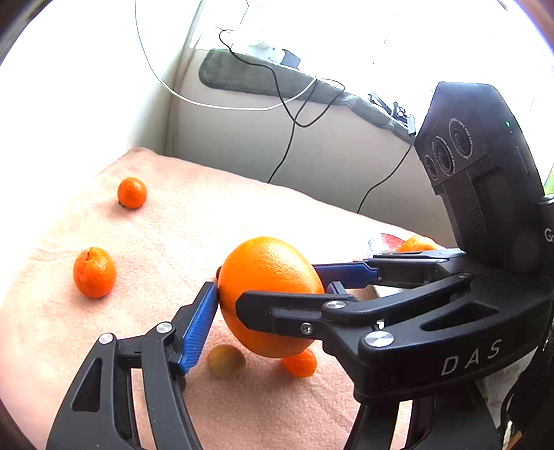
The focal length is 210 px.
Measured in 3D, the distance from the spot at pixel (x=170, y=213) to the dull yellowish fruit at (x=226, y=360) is 0.169 m.
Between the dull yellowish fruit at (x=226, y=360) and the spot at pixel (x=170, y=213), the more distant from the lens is the spot at pixel (x=170, y=213).
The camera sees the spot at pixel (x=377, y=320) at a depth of 0.056 m.
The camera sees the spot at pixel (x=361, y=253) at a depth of 0.285 m.
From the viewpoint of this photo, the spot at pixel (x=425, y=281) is 0.100 m away.
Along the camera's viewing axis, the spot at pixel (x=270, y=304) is 0.085 m out.
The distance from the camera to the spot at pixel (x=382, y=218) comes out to 0.545 m.
